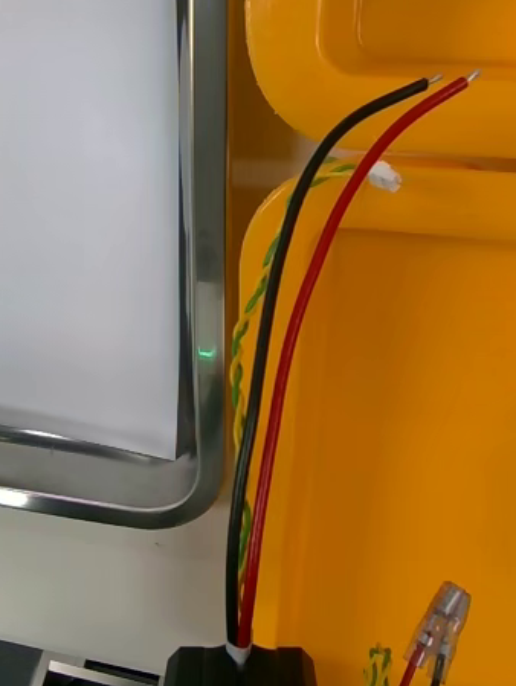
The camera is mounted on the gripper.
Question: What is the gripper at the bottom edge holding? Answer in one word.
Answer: Wires

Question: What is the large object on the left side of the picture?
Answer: It is a shiny metal tray with a flat white sheet in it.

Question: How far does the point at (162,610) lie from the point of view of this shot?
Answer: 30.9 centimetres

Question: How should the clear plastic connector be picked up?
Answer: Grip it gently by its plastic body rather than pulling on its leads.

